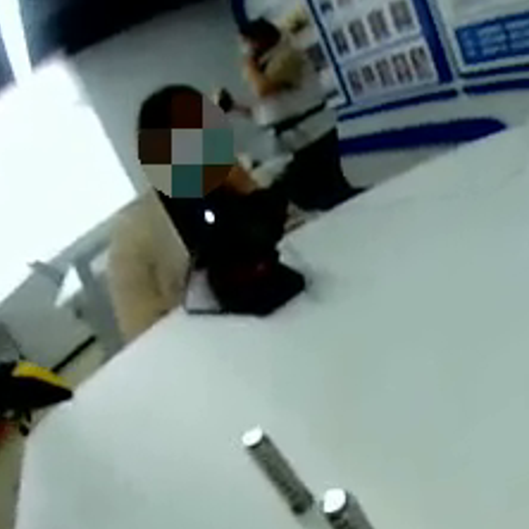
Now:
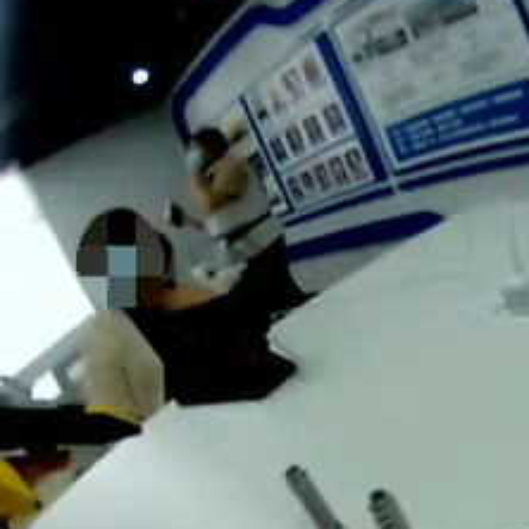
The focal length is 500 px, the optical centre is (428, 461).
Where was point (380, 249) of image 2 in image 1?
[433, 151]
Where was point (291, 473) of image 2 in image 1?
[257, 446]
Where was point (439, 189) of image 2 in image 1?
[505, 97]
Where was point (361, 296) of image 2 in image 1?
[397, 205]
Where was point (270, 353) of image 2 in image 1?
[280, 265]
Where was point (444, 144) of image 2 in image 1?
[515, 52]
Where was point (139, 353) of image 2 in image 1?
[170, 249]
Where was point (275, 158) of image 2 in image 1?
[336, 50]
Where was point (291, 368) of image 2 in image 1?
[302, 283]
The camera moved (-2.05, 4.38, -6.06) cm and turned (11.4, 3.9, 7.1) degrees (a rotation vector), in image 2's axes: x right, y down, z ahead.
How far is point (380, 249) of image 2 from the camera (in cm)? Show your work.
Match in image 1: (433, 151)
Lens distortion: too large to triangulate
Depth by eye ≈ 308.6 cm
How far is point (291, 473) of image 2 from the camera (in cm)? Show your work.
Match in image 1: (257, 446)
Lens distortion: too large to triangulate
Depth by eye ≈ 30.4 cm
